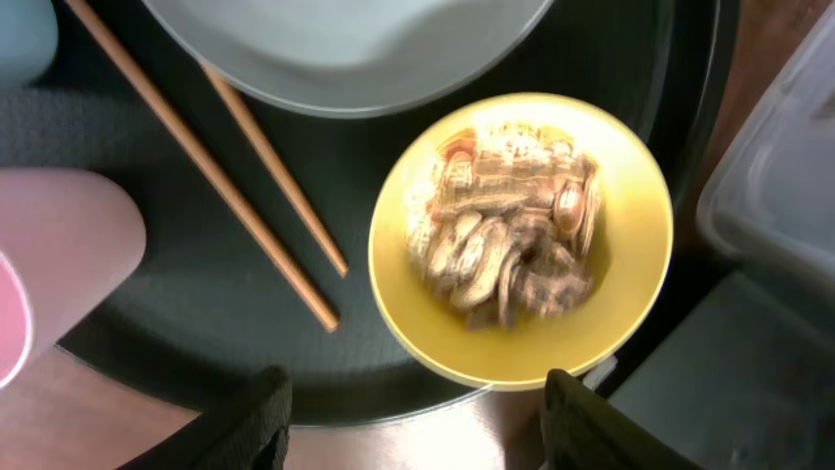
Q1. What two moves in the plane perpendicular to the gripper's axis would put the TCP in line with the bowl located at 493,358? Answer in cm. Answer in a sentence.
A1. In the gripper's frame, pointing the fingers straight at the bowl located at 493,358 calls for a shift of 3.6 cm right and 6.1 cm down.

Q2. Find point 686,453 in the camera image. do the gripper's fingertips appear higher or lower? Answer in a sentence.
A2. The gripper's fingertips are higher in the camera image.

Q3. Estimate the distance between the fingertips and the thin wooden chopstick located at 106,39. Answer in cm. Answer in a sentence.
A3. Measured at the fingertips, my distance to the thin wooden chopstick located at 106,39 is 19.8 cm.

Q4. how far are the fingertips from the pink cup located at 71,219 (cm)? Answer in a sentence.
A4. The Euclidean distance from the gripper fingertips to the pink cup located at 71,219 is 15.1 cm.

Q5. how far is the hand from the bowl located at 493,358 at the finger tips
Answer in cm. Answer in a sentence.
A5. From the end effector fingertips to the bowl located at 493,358 it is 10.8 cm.

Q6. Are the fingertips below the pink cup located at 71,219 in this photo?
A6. Yes.

